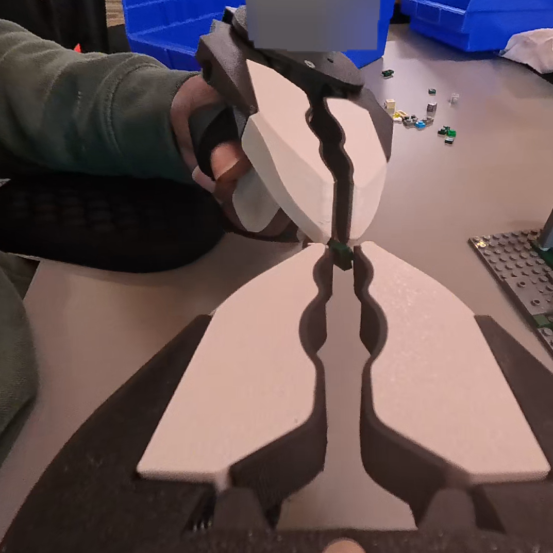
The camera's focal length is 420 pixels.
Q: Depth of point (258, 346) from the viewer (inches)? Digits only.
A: 3.5
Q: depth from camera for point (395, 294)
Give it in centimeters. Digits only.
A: 9.9
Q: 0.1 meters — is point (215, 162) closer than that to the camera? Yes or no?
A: No
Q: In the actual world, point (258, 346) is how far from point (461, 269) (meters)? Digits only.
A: 0.223
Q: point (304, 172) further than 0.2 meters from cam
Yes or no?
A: No
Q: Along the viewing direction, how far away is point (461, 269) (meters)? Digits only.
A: 0.268
